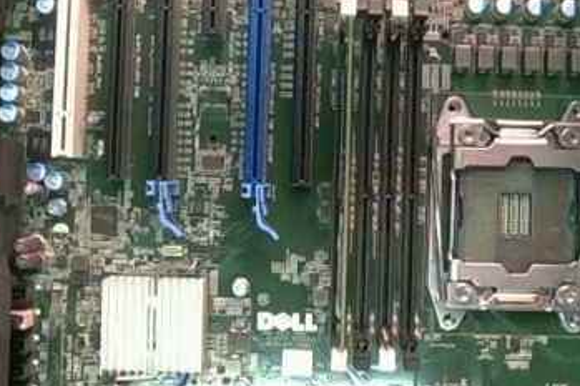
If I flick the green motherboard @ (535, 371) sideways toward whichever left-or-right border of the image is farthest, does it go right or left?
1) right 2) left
2) left
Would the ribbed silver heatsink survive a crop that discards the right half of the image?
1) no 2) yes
2) yes
